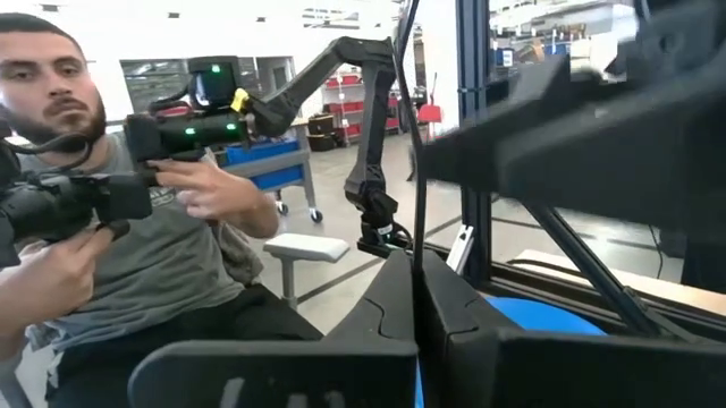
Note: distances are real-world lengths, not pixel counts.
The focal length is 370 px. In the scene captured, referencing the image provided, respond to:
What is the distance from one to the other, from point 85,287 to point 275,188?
213.9 cm

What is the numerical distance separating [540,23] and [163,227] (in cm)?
414.9

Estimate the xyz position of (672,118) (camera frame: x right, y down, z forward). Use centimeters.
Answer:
(6.2, -1.8, 7.4)

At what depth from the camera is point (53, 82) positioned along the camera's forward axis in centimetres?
52.5

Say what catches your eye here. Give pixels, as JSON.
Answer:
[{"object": "person", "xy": [136, 227]}]

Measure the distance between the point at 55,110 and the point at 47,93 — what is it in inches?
0.96

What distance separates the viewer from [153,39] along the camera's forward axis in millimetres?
3992

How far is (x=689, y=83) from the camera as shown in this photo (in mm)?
74

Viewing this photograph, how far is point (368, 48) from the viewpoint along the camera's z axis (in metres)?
0.670

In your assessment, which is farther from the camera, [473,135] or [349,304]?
[349,304]

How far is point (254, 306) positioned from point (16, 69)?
0.557 meters

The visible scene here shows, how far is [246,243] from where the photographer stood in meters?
1.001

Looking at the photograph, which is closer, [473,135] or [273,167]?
[473,135]

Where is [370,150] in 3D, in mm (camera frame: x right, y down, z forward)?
(5, -106, 683)

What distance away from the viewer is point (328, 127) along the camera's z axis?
4547 mm

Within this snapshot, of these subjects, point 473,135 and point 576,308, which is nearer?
point 473,135

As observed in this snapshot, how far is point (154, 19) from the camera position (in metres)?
3.988

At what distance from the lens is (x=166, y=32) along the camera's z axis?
13.298ft
